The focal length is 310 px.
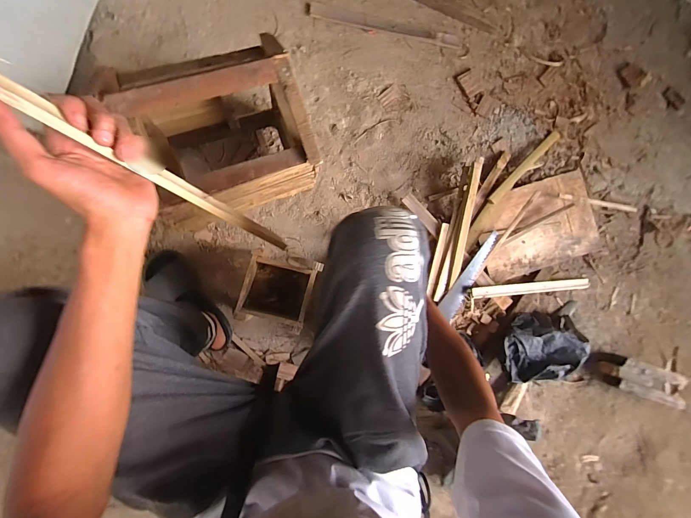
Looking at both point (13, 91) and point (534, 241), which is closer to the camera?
point (13, 91)

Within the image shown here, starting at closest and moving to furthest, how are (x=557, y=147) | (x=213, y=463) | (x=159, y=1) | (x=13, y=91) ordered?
(x=13, y=91)
(x=213, y=463)
(x=159, y=1)
(x=557, y=147)

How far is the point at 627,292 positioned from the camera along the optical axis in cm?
91.0

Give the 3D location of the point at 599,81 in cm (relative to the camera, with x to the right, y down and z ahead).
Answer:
(72.1, -50.4, 87.5)

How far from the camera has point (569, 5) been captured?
34.90 inches

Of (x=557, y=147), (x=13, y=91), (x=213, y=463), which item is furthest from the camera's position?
(x=557, y=147)

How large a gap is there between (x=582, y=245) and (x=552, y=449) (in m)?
0.570

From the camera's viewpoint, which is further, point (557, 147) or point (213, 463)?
point (557, 147)

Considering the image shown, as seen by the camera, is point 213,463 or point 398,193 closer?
point 213,463

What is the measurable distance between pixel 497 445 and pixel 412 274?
202 millimetres

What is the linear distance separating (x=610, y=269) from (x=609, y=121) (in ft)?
1.394

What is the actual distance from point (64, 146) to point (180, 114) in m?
0.410

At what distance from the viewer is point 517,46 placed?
0.854m

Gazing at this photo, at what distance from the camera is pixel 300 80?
75.3 centimetres

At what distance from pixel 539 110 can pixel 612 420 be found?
911 millimetres

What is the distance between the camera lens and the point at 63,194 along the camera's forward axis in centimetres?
24.3

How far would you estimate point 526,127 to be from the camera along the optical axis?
2.746 feet

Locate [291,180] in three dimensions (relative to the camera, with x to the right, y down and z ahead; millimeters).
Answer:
(-109, -159, 621)

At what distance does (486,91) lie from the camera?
32.34 inches

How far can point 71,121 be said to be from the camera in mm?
254

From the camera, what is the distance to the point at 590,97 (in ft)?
2.860

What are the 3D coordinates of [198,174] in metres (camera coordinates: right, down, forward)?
(-0.352, -0.202, 0.737)

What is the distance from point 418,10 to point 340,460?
1.016 m
